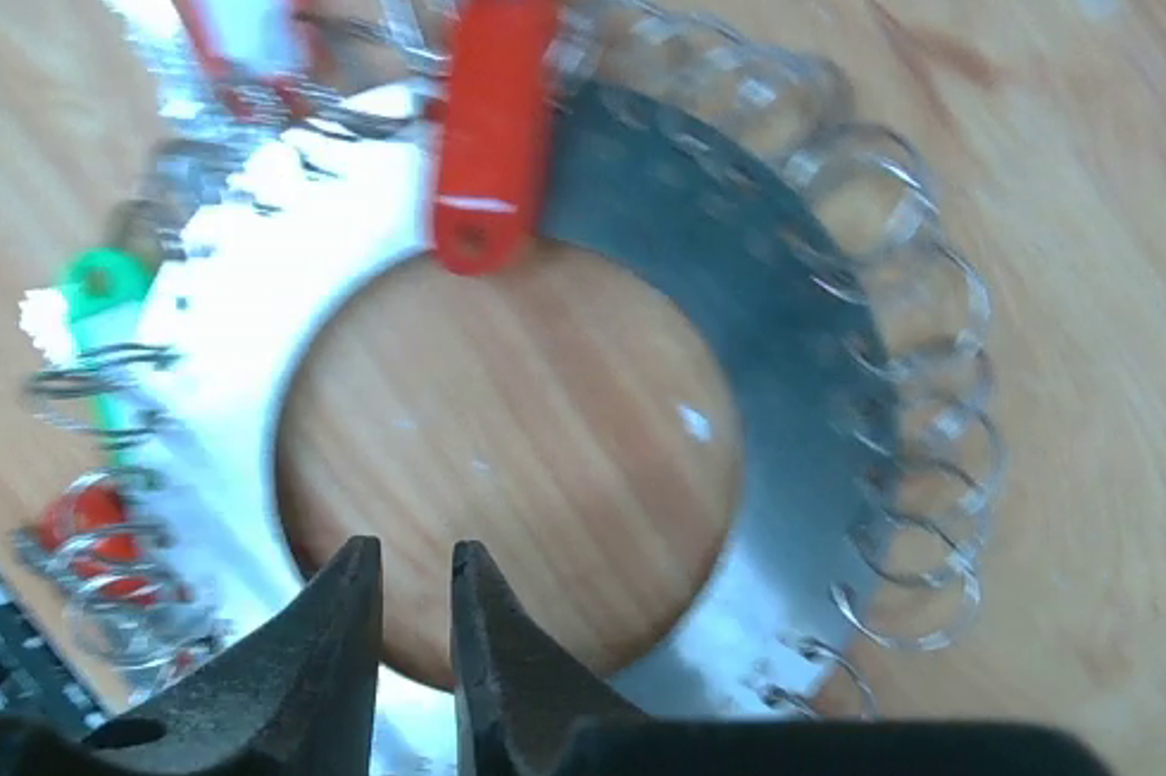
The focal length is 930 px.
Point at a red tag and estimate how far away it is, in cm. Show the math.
Position in the image: (496, 124)
Opposite edges: (444, 115), (551, 126)
Apparent size = sqrt((551 - 444)**2 + (126 - 115)**2) = 108 px
True size ~ 1.7 cm
Distance = focal length * true size / apparent size = 930 * 1.7 / 108 = 14.6 cm
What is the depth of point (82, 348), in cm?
17.8
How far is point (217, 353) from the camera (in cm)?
17.5
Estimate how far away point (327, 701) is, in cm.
8.5
